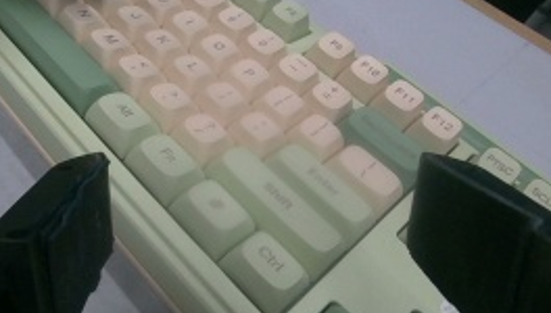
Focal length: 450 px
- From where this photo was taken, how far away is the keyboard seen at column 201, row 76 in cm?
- 17.5 cm
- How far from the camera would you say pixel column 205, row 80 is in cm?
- 17.5 cm
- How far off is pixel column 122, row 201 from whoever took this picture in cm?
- 13.7 cm
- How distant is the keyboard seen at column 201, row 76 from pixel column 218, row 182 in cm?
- 4.9 cm
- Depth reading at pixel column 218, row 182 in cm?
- 14.8 cm
